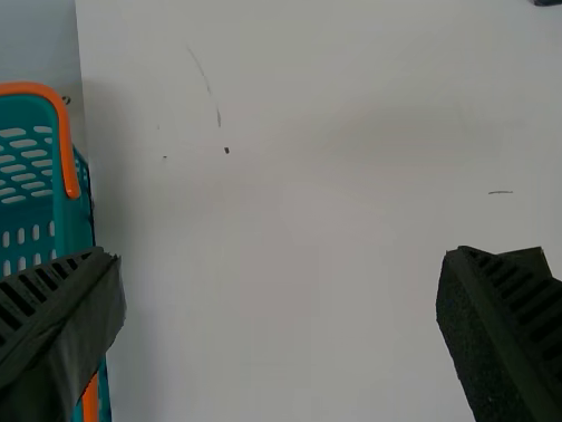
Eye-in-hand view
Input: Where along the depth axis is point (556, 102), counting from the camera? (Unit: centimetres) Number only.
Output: 41.4
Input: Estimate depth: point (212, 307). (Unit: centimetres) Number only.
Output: 36.7
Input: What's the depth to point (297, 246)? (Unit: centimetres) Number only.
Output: 38.0
